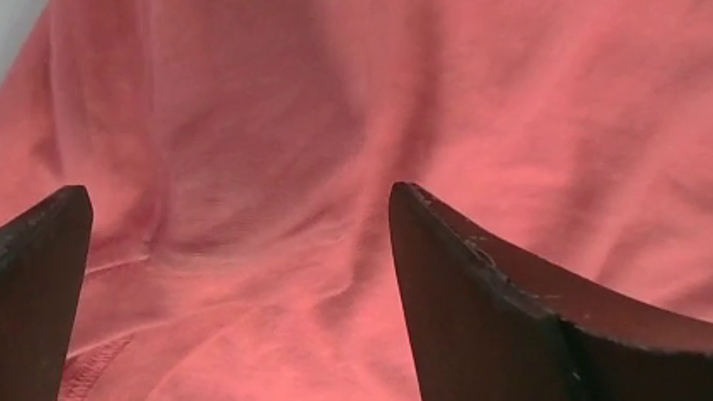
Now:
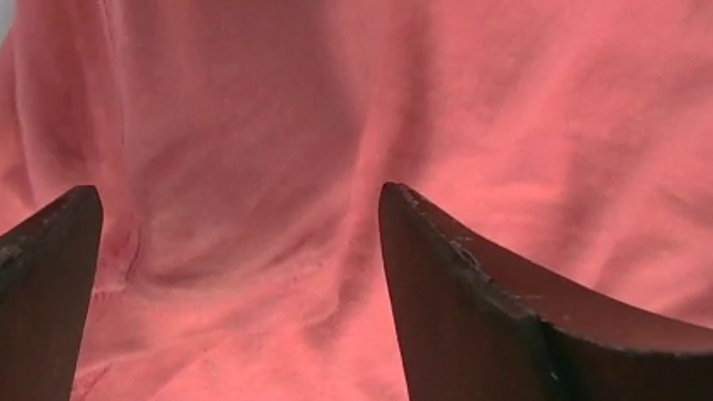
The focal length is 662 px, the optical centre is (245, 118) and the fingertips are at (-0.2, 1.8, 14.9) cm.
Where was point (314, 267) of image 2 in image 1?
[331, 240]
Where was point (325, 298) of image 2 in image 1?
[340, 272]
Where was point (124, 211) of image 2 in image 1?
[149, 182]
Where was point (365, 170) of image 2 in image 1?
[380, 150]
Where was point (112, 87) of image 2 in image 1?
[143, 59]
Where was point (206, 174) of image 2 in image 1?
[230, 143]
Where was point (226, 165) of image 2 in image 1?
[249, 135]
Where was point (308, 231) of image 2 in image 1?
[326, 204]
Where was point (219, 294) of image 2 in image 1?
[241, 262]
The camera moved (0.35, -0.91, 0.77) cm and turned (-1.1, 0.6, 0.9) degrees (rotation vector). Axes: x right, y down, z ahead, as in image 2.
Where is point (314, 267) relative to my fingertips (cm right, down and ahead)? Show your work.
In image 1: (331, 240)
Lens distortion: small
With the camera's turn undone = (331, 240) rotated by (1.1, -0.6, -0.9) degrees = (325, 225)
Parallax in y = 225 - 267 = -42 px
Pixels from centre = 225 - 118 = 107 px
Depth = (focal length × move down - pixels from centre × move ahead) / parallax = (662 × (-0.91) - 107 × 0.77) / (-42) = (-602.42 - 82.39) / (-42) = -684.81 / (-42) = 16.3 cm
Right of the camera = (x - centre x) × depth / focal length = (314 - 245) × 16.3 / 662 = 1.7 cm
Down from the camera = (y - centre y) × depth / focal length = (267 - 118) × 16.3 / 662 = 3.7 cm
From the fingertips = (right, down, depth) - fingertips = (1.7, 3.7, 16.3) - (-0.2, 1.8, 14.9) = (1.9, 1.9, 1.4) cm
Between the fingers? no
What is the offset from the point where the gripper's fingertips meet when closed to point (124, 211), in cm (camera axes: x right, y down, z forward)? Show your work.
In image 1: (149, 182)
Lens distortion: small
With the camera's turn undone = (149, 182) rotated by (1.1, -0.6, -0.9) degrees = (143, 171)
Parallax in y = 171 - 211 = -40 px
Pixels from centre = 171 - 118 = 53 px
Depth = (focal length × move down - pixels from centre × move ahead) / parallax = (662 × (-0.91) - 53 × 0.77) / (-40) = (-602.42 - 40.81) / (-40) = -643.23 / (-40) = 16.1 cm
Right of the camera = (x - centre x) × depth / focal length = (124 - 245) × 16.1 / 662 = -2.9 cm
Down from the camera = (y - centre y) × depth / focal length = (211 - 118) × 16.1 / 662 = 2.3 cm
From the fingertips = (right, down, depth) - fingertips = (-2.9, 2.3, 16.1) - (-0.2, 1.8, 14.9) = (-2.7, 0.5, 1.2) cm
Between the fingers? maybe
